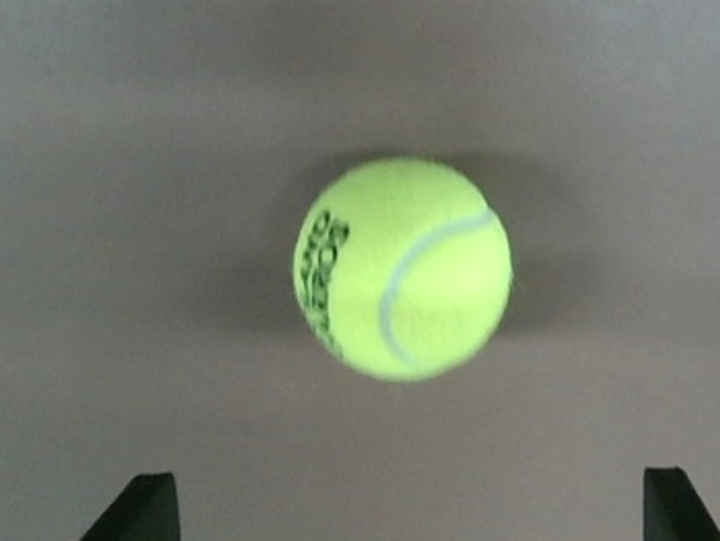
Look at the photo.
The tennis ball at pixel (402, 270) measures 2.4 in across.
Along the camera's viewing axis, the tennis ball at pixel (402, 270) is 8.3 in out.
